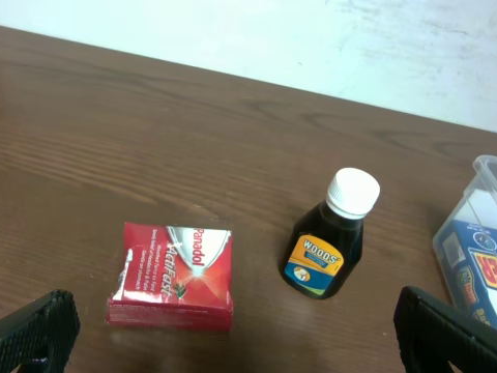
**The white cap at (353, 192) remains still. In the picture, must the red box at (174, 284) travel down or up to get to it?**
Up

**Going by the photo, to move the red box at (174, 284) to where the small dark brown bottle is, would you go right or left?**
Right

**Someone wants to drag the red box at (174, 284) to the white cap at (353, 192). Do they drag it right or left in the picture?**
Right

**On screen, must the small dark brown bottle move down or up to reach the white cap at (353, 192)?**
Up

